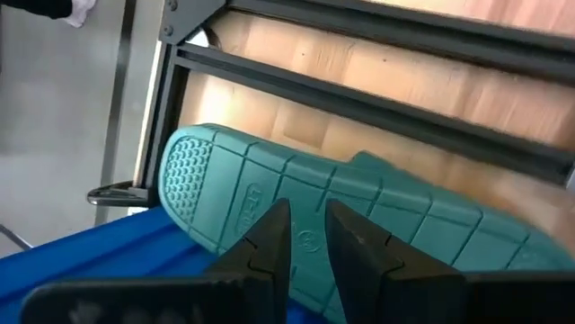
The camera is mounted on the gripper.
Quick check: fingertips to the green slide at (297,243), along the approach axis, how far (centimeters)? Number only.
5.1
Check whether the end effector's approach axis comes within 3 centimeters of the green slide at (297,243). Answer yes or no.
no
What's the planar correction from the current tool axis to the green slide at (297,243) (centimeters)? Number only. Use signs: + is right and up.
[-0.4, -5.2]
